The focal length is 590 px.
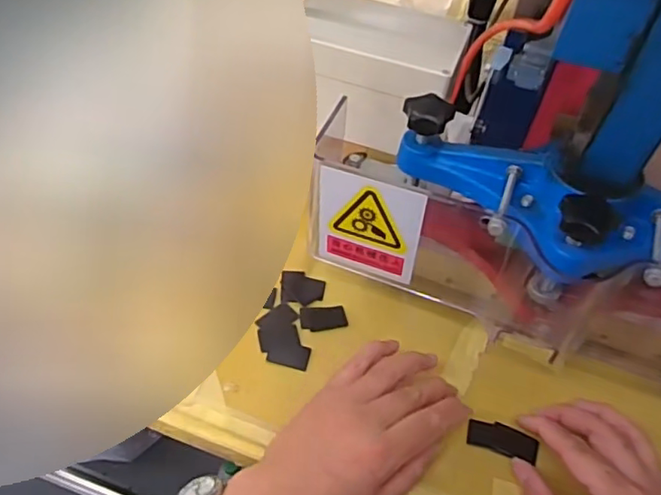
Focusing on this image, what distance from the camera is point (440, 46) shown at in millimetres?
523

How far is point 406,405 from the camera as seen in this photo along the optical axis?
0.426 meters

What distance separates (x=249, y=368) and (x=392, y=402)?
13.0cm

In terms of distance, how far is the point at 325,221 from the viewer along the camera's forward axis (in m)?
0.473

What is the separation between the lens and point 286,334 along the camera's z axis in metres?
0.514

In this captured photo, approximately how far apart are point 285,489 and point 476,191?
0.253m

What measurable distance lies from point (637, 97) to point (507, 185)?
102 millimetres

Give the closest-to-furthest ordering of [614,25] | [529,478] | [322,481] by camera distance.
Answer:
[614,25], [322,481], [529,478]

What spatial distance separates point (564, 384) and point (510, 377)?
0.046 meters

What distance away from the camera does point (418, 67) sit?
1.651 feet

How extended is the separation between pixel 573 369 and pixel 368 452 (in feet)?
0.761

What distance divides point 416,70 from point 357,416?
28.6cm

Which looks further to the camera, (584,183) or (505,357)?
(505,357)

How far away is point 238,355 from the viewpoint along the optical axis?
0.495 metres

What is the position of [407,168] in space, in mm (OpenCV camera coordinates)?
(59, -60, 465)

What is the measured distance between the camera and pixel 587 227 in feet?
1.221

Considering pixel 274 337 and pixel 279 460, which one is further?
pixel 274 337

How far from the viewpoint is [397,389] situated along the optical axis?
17.29 inches

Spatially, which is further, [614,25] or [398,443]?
[398,443]

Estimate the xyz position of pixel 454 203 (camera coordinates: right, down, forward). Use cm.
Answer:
(9.8, -3.4, 47.9)

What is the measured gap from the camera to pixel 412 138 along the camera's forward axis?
458 millimetres

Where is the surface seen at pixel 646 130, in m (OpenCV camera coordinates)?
(0.187, -0.069, 0.364)

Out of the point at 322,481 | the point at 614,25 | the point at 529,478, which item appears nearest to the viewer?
the point at 614,25
